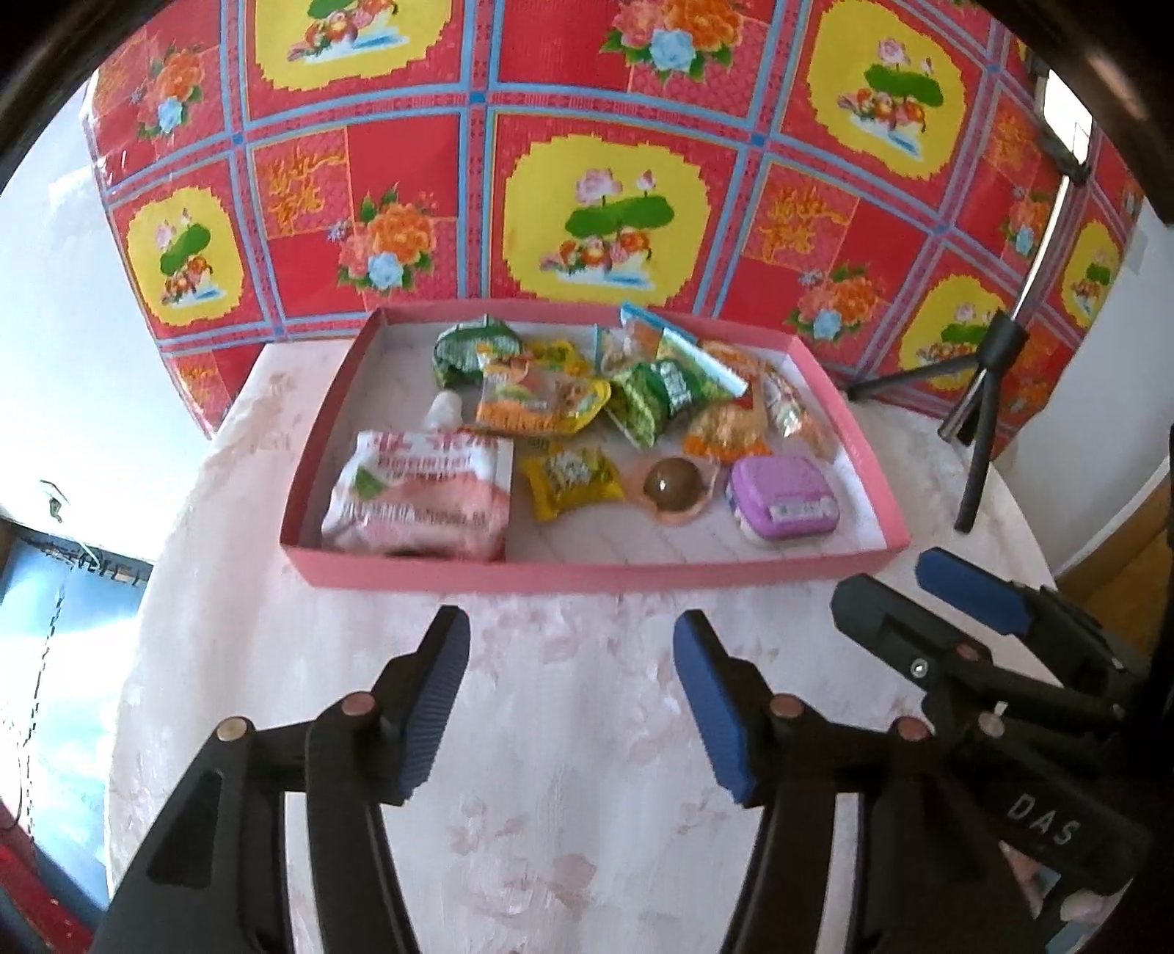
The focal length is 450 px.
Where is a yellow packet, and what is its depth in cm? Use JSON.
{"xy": [568, 481], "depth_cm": 19.0}
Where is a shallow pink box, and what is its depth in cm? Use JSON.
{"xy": [588, 572], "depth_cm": 15.7}
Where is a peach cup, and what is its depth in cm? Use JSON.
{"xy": [671, 489], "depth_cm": 20.0}
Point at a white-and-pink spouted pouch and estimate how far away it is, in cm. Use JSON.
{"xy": [422, 489], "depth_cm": 16.1}
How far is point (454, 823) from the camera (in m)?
0.120
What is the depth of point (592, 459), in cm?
19.5
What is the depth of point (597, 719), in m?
0.149
